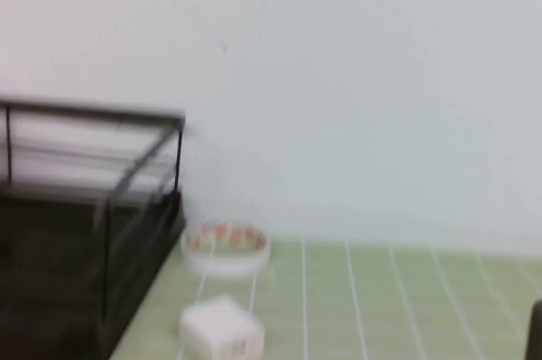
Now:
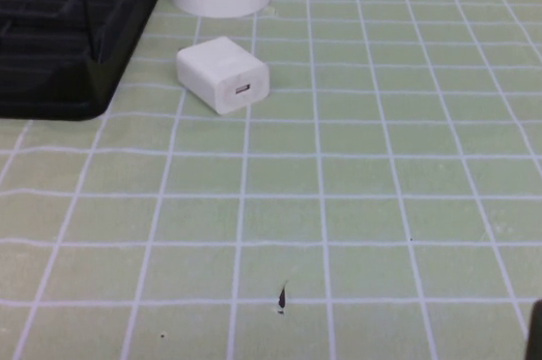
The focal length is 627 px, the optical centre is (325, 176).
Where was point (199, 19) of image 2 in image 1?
[204, 276]
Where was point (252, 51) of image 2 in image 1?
[250, 309]
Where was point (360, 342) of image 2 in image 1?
out of view
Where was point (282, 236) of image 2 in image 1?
out of view
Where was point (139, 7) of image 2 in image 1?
[151, 265]
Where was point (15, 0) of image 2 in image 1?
[38, 254]
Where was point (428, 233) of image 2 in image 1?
out of view
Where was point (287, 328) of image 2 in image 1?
out of view
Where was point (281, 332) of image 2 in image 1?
out of view
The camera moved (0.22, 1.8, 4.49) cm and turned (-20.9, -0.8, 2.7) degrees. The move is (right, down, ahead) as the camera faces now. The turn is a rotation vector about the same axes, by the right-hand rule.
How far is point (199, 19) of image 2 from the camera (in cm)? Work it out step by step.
Match in image 1: (204, 276)
Lens distortion: small
Corrected for the turn = (204, 276) rotated by (20.9, 0.8, -2.7) degrees = (212, 50)
Parallax in y = 50 - 19 = 31 px
Pixels from centre = 50 - 176 = -126 px
Depth = (focal length * move down - pixels from centre * move ahead) / parallax = (627 * 1.8 - (-126) * 4.49) / 31 = (1128.6 - (-565.74)) / 31 = 1694.34 / 31 = 54.7 cm
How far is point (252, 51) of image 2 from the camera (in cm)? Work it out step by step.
Match in image 1: (250, 309)
Lens distortion: small
Corrected for the turn = (250, 309) rotated by (20.9, 0.8, -2.7) degrees = (261, 81)
Parallax in y = 81 - 51 = 30 px
Pixels from centre = 81 - 176 = -95 px
Depth = (focal length * move down - pixels from centre * move ahead) / parallax = (627 * 1.8 - (-95) * 4.49) / 30 = (1128.6 - (-426.55)) / 30 = 1555.15 / 30 = 51.8 cm
